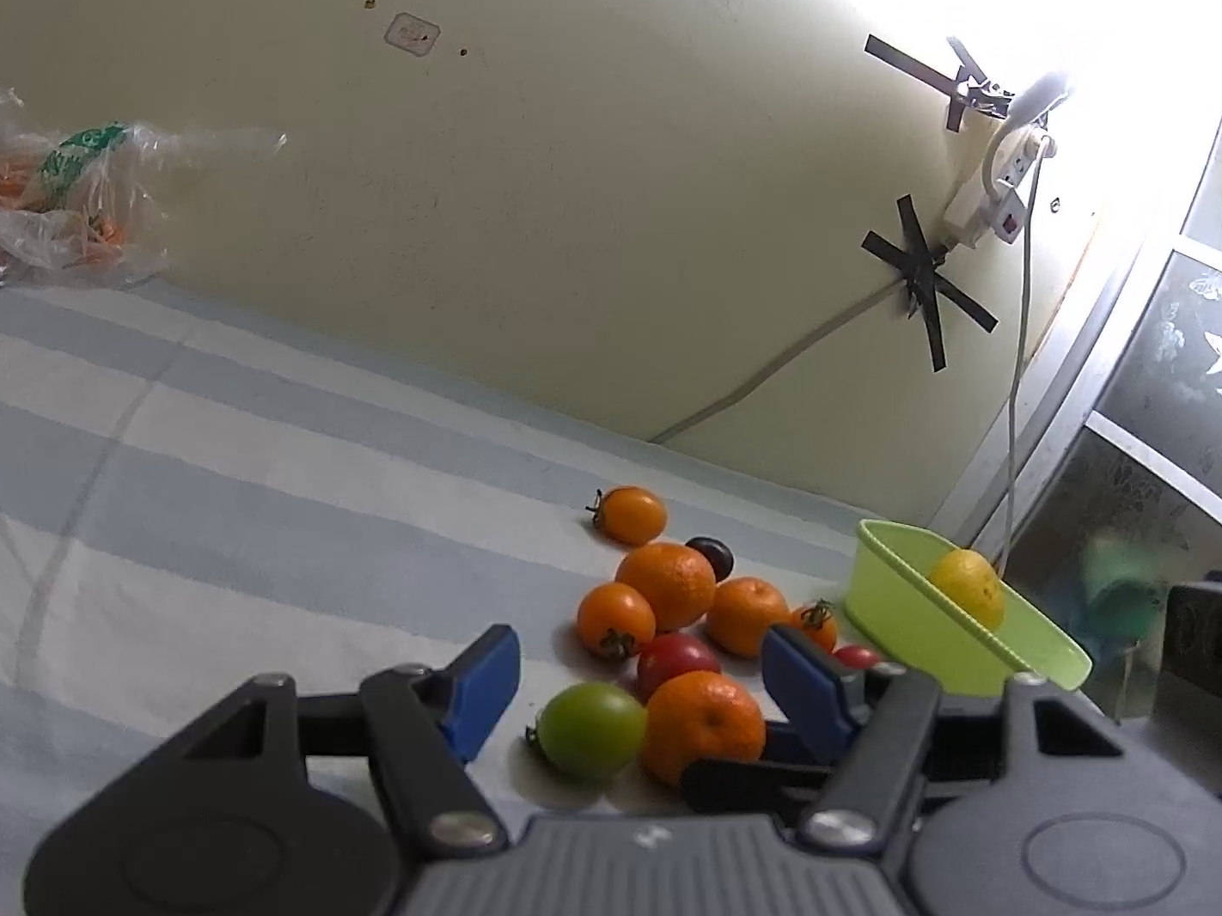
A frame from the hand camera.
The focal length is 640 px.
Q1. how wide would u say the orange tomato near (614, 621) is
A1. 2.8 centimeters

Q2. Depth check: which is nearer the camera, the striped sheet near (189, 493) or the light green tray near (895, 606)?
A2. the striped sheet

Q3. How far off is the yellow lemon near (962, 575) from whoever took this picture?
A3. 39.5 centimeters

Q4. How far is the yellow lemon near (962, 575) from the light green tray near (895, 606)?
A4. 8.3 centimeters

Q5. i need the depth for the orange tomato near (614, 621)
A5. 22.4 centimeters

